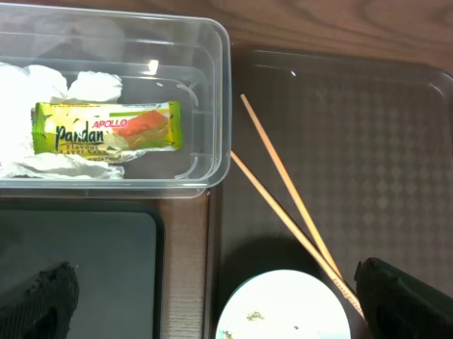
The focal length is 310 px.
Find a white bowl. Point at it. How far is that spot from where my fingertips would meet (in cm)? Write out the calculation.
Where the fingertips would meet: at (210, 276), depth ~ 9.5 cm
White bowl: at (283, 305), depth ~ 30.4 cm
Forward = object depth - fingertip depth = 30.4 - 9.5 = 20.9 cm
Right of the fingertips ~ 6.9 cm
Down from the fingertips ~ 10.3 cm
Straight-line distance = sqrt(forward**2 + right**2 + down**2) = sqrt(20.9**2 + 6.9**2 + 10.3**2) = 24.3 cm
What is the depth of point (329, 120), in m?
0.353
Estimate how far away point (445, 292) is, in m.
0.338
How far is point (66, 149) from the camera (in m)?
0.277
